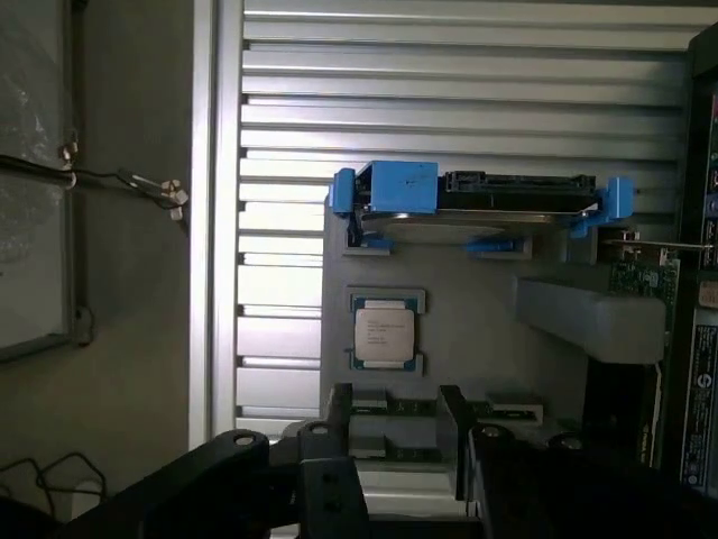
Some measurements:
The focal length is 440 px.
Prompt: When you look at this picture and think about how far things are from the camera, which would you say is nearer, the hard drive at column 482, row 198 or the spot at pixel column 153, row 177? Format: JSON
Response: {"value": "hard drive at column 482, row 198"}

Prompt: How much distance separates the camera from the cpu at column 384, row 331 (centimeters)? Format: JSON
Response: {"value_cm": 31.6}

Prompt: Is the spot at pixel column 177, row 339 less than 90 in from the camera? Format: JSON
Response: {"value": true}

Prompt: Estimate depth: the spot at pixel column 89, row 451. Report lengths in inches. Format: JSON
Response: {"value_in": 47.2}

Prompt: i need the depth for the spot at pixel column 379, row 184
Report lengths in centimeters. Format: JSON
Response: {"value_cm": 17.3}

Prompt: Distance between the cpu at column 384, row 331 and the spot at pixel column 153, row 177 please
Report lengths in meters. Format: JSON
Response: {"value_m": 1.011}

